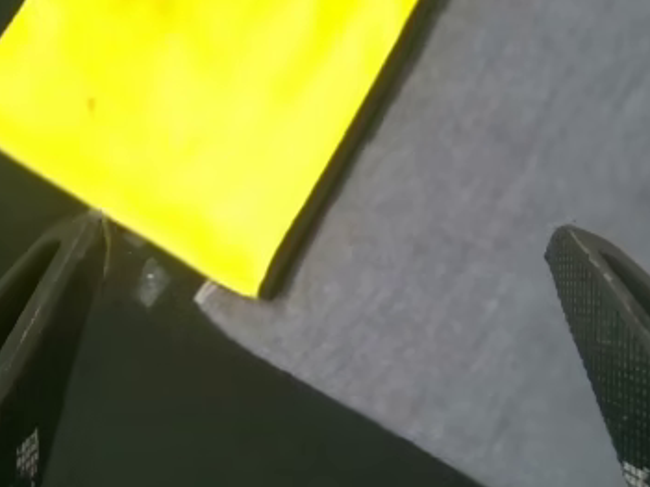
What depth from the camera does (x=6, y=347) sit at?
0.085 metres

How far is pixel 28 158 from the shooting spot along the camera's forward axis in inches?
16.20

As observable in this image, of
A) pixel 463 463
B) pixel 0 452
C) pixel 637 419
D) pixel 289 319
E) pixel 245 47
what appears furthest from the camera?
pixel 245 47

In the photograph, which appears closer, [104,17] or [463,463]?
[463,463]

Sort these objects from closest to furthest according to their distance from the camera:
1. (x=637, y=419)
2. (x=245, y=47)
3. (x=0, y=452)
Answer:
(x=0, y=452), (x=637, y=419), (x=245, y=47)

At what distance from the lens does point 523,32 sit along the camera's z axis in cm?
37.2

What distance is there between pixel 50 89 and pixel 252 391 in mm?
263

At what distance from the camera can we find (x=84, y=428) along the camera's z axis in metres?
0.365

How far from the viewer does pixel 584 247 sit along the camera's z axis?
11.5cm

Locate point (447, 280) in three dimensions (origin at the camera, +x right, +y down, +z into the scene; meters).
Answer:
(0.068, 0.021, 0.343)

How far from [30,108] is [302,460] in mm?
311

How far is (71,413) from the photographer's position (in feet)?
1.211

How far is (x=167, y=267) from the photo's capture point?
0.381 metres

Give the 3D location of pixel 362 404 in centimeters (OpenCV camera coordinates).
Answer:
(2.0, 9.0, 33.6)

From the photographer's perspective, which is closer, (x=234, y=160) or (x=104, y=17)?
(x=234, y=160)

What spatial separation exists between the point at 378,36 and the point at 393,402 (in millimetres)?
220

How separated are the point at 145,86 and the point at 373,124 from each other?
0.161 metres

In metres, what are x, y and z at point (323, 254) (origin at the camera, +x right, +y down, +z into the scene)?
(-0.002, 0.007, 0.360)

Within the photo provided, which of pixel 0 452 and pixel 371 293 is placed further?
pixel 371 293

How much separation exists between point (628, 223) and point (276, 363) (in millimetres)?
207

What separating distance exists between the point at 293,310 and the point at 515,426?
0.136 metres

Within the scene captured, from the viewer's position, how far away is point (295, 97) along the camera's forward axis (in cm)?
38.3

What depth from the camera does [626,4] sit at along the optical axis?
36.5cm
